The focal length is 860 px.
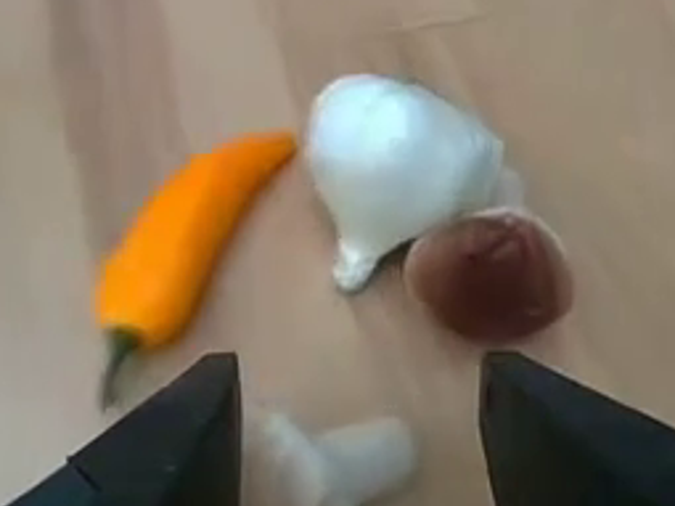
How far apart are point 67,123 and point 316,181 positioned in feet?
0.173

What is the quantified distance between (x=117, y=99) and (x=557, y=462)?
0.399 ft

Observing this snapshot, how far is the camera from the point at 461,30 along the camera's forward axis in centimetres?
19.3

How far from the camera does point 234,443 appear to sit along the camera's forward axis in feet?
0.304

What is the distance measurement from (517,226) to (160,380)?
6.8 centimetres

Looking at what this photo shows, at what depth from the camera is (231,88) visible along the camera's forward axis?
0.582 feet

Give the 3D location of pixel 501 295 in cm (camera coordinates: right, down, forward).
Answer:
(2.8, 0.7, 14.8)

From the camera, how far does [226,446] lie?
0.287ft

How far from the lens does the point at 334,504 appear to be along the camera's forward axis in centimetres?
12.4

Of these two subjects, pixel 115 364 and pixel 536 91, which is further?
pixel 536 91

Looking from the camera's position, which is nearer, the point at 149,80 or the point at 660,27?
the point at 149,80

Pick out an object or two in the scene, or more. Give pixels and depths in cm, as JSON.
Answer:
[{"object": "small pale mushroom", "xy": [324, 483], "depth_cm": 12.4}]

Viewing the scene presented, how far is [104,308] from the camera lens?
148mm

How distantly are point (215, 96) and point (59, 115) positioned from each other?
3.2 cm

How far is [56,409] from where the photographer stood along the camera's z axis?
0.148m

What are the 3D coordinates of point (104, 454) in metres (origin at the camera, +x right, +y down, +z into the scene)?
(-0.021, 0.018, 0.076)

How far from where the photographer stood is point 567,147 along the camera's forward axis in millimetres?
185
